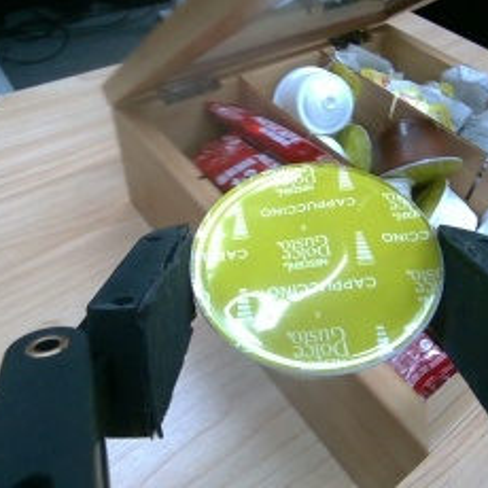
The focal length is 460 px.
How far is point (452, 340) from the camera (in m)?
0.085
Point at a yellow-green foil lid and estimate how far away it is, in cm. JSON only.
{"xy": [319, 255], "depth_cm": 8.9}
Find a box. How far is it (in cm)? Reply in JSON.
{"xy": [393, 438], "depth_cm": 15.7}
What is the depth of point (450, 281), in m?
0.086
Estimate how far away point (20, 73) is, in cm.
158.6
